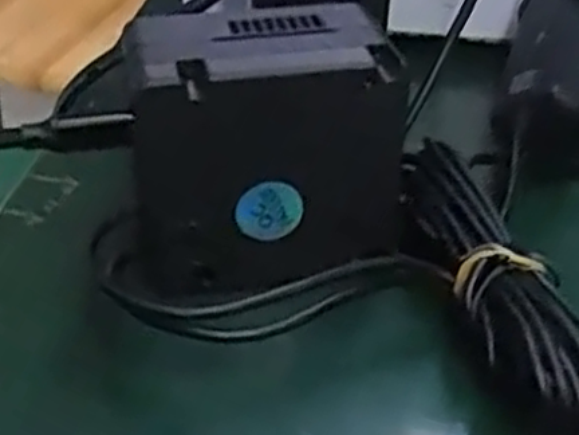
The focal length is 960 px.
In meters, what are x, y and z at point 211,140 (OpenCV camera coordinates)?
(-0.023, -0.023, 0.285)

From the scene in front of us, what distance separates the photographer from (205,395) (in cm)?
26.0

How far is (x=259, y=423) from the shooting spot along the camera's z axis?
24.9 cm

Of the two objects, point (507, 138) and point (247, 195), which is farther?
point (507, 138)

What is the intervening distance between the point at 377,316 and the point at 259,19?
9.5 cm

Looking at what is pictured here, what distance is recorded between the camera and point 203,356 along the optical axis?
26.8 centimetres

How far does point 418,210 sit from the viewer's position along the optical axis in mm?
279

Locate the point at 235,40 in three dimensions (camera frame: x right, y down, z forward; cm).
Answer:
(-1.6, -5.0, 27.6)

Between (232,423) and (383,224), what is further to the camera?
(383,224)

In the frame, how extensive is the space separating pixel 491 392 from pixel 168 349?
0.090 meters

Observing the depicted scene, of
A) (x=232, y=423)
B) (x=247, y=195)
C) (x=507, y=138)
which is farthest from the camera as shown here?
(x=507, y=138)

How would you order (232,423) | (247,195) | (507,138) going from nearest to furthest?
(232,423) → (247,195) → (507,138)

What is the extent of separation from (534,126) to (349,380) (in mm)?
123

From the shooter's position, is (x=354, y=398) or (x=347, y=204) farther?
(x=347, y=204)

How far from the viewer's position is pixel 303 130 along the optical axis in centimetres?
27.7

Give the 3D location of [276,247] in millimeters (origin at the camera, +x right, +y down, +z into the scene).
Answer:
(-4, 9, 287)

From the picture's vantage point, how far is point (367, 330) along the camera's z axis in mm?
267

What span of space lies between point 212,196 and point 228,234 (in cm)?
2.2

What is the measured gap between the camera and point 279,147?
0.925 feet

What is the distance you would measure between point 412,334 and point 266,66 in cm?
8.4

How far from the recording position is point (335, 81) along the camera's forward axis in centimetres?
26.8

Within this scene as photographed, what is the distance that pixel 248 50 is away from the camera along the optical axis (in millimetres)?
274

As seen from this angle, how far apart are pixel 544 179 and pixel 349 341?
0.115 m
